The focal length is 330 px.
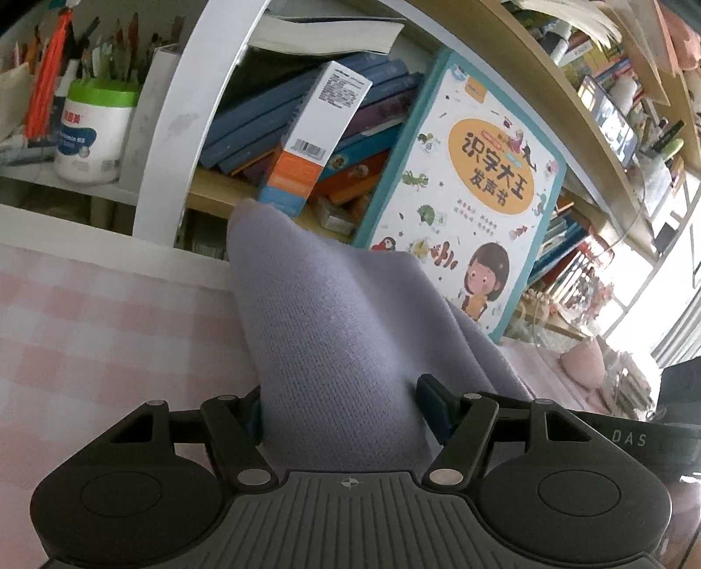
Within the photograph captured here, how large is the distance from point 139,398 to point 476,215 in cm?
34.0

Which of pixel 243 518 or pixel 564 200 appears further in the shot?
pixel 564 200

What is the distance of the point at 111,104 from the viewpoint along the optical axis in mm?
195

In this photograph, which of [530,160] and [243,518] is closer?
[243,518]

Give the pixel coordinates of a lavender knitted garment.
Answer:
[324, 315]

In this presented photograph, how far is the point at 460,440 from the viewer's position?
72 millimetres

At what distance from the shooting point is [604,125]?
1.011 ft

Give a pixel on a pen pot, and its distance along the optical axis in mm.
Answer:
(95, 131), 200 mm

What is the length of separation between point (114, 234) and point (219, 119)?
14.7 cm

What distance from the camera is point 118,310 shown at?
164 millimetres

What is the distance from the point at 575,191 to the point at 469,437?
0.715m

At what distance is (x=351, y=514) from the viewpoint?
4.9 centimetres

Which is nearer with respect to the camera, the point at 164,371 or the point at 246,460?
the point at 246,460

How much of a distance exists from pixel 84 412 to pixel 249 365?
10.4 centimetres

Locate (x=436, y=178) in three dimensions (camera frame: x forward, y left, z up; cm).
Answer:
(29.6, -8.3, 12.1)

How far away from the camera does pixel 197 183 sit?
0.839 ft

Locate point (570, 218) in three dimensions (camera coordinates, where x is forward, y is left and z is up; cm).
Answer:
(51.9, -42.6, 16.3)

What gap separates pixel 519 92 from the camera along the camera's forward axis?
1.120ft

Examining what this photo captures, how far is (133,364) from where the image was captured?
0.146 meters
